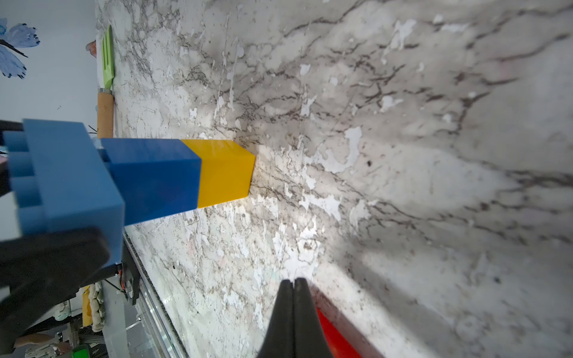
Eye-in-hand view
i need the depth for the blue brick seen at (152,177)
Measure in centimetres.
9.2
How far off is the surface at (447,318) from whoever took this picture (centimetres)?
8.0
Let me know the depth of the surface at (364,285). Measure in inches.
4.0
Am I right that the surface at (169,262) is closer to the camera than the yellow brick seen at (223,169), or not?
no
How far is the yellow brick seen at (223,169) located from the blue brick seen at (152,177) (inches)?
1.6
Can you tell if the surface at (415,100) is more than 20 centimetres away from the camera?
no
